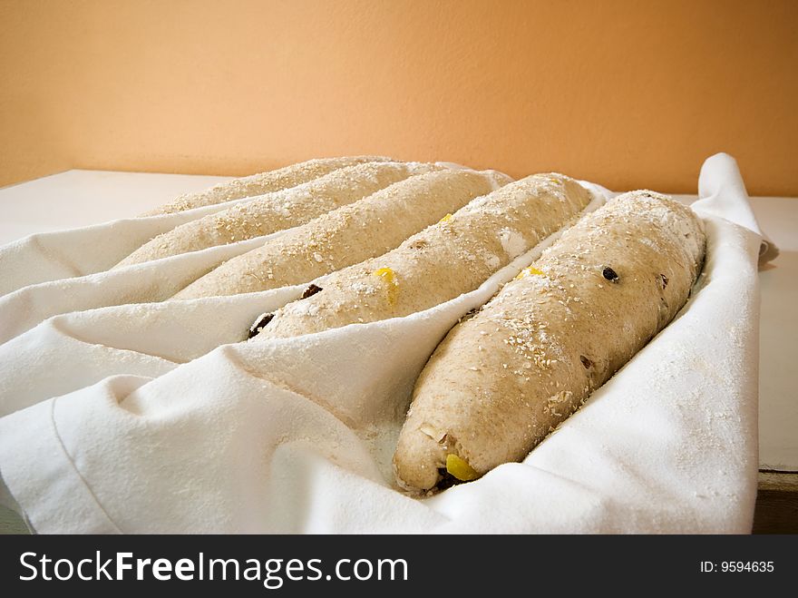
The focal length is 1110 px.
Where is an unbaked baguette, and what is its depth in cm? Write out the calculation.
Location: (437, 259)
Opposite edges: (257, 338), (584, 188)
Apparent size = sqrt((584 - 257)^2 + (338 - 188)^2) = 360 px
Physical size: about 25.0 cm
Distance from the camera = focal length * physical size / apparent size = 1110 * 25.0 / 360 = 77.1 cm
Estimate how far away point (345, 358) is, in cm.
64.3
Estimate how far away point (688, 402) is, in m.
0.631
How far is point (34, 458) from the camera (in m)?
0.565
